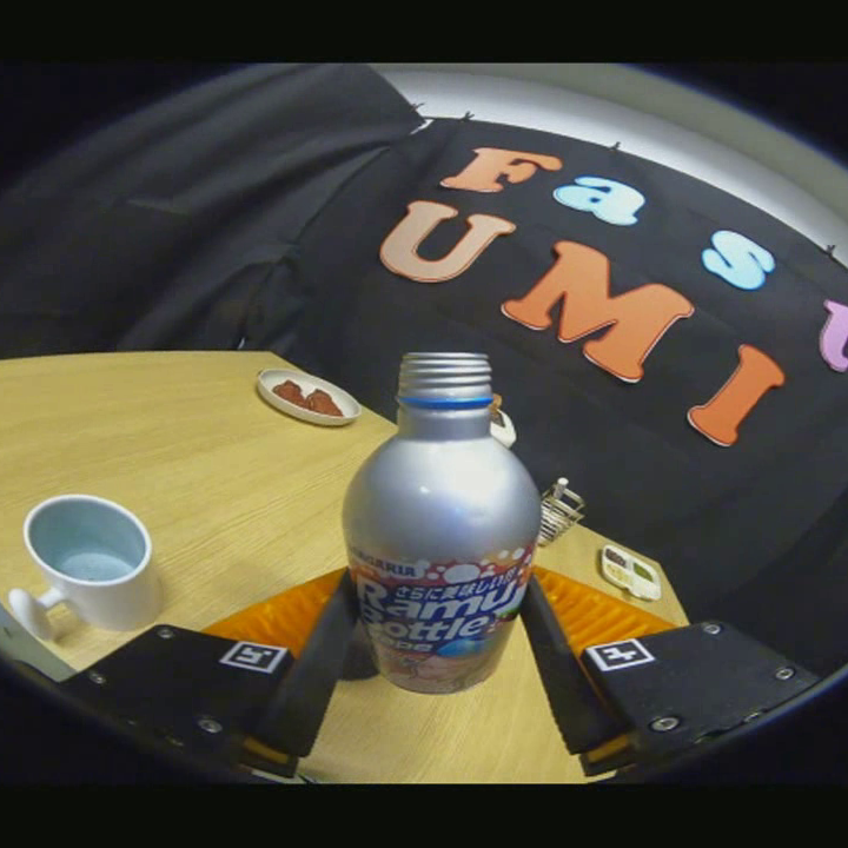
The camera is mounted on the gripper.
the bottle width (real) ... 6.1 cm
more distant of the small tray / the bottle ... the small tray
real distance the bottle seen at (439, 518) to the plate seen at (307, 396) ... 67.3 cm
